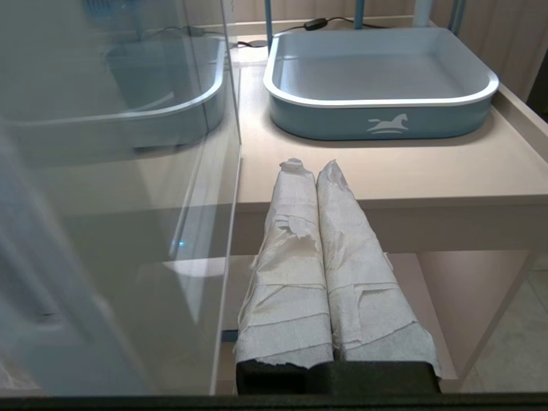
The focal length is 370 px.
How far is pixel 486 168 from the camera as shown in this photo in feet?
1.52

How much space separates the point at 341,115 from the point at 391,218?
0.524 ft

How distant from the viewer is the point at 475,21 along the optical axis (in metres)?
0.93

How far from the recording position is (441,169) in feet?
1.54

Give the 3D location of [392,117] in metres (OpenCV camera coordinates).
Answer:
(0.162, -0.120, 0.505)

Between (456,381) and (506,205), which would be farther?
(456,381)

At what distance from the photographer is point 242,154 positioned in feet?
1.70

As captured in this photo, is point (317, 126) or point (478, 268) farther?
point (478, 268)

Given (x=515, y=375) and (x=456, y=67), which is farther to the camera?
(x=515, y=375)

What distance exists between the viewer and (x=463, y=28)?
37.23 inches

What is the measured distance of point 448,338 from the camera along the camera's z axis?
0.79m

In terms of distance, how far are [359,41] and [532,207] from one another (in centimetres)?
48.6

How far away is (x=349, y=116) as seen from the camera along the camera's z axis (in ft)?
1.67

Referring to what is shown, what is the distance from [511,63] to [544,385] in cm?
95.7

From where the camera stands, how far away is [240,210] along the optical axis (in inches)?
17.52

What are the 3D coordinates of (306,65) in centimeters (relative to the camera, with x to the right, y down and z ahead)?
(6.7, -28.5, 75.3)

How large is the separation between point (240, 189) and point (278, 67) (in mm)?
324
